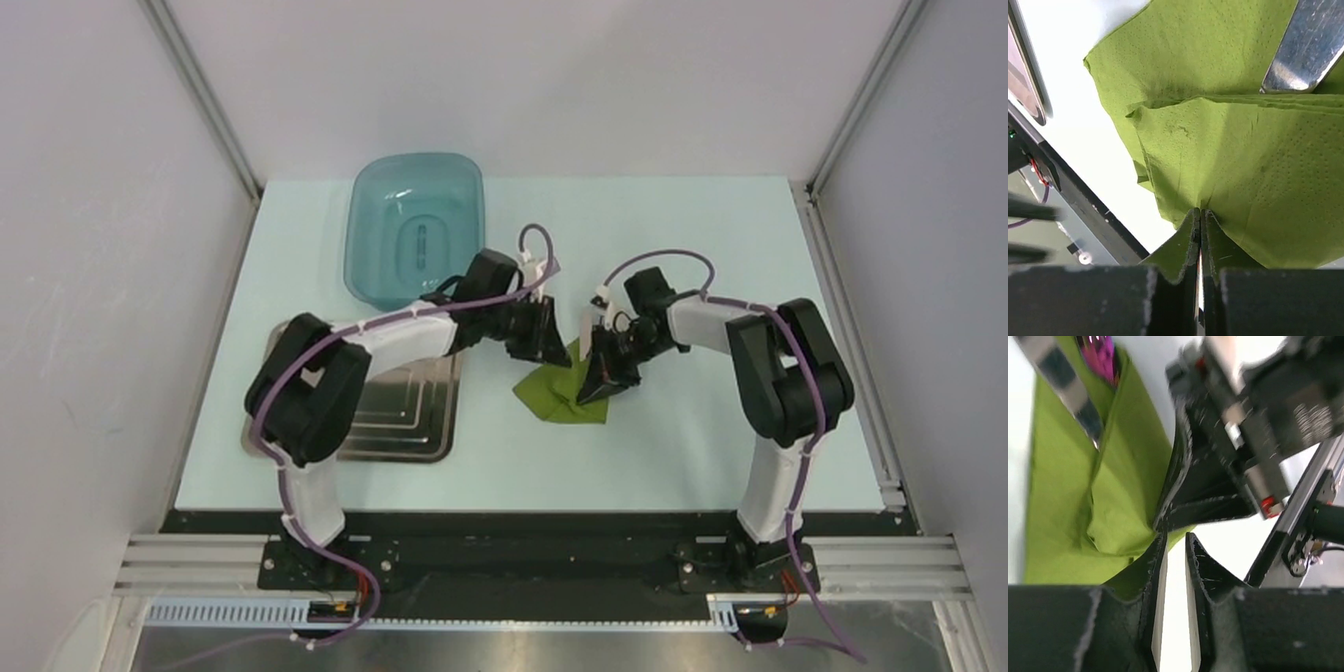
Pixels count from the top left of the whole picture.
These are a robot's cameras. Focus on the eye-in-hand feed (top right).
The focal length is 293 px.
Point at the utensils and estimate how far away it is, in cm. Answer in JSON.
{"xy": [1318, 36], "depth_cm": 7.3}
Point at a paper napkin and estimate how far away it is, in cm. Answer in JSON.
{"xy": [1260, 148], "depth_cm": 9.7}
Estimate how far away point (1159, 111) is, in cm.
12.5
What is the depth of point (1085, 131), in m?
0.247
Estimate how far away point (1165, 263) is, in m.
0.080
